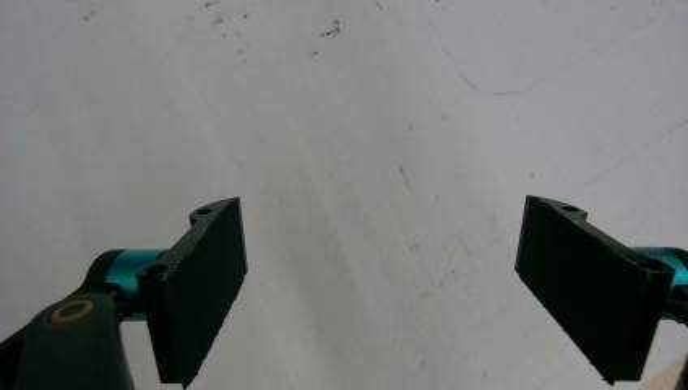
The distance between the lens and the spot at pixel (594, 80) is 23 centimetres.
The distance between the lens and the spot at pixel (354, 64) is 21 centimetres.
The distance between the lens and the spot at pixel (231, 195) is 19 centimetres.
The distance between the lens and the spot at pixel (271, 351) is 19 centimetres.
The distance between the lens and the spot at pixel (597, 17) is 24 centimetres.
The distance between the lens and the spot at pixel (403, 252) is 20 centimetres.
